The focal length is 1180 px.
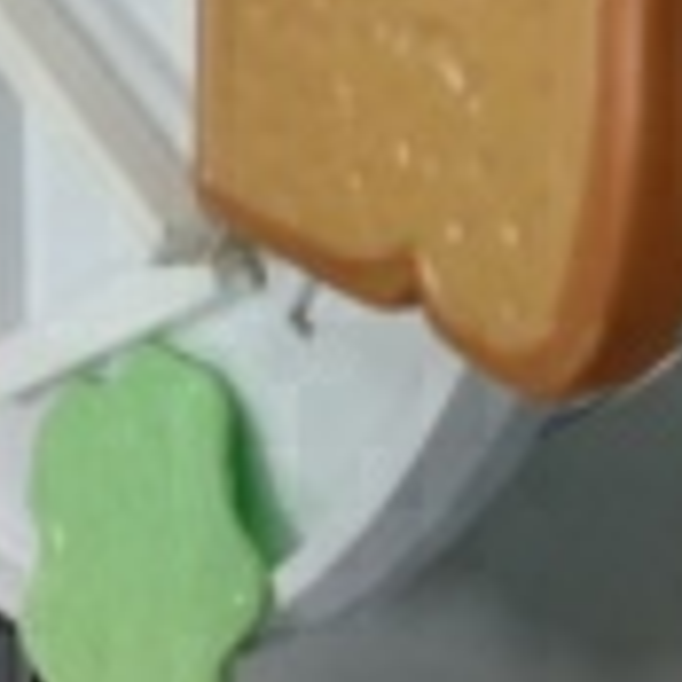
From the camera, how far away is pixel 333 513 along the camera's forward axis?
163 mm

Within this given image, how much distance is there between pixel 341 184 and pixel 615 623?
151 millimetres

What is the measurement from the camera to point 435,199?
0.394 ft

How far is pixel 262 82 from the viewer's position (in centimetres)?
14.6

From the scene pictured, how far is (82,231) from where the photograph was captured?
0.21 metres

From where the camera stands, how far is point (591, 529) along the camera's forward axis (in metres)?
0.25

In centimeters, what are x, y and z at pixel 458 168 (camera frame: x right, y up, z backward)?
(1.2, 1.7, -11.6)

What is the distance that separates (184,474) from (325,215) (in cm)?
6.7

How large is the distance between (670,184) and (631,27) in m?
0.01

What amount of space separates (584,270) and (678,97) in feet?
0.06

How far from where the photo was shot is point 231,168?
0.16 meters

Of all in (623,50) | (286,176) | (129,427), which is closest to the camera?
(623,50)

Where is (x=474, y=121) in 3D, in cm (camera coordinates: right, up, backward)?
(1.3, 2.1, -11.3)

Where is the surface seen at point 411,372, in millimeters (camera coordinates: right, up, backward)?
(9, -4, -158)

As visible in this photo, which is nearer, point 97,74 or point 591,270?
point 591,270

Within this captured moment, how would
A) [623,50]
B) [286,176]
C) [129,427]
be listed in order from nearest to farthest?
1. [623,50]
2. [286,176]
3. [129,427]

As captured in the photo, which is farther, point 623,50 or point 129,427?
point 129,427

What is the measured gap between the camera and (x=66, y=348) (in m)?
0.21

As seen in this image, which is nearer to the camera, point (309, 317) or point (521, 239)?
point (521, 239)

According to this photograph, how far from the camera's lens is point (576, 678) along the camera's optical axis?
26.0 centimetres

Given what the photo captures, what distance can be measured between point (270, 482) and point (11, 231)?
0.258ft

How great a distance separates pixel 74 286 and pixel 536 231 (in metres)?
0.13

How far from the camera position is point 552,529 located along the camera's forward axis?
259 millimetres
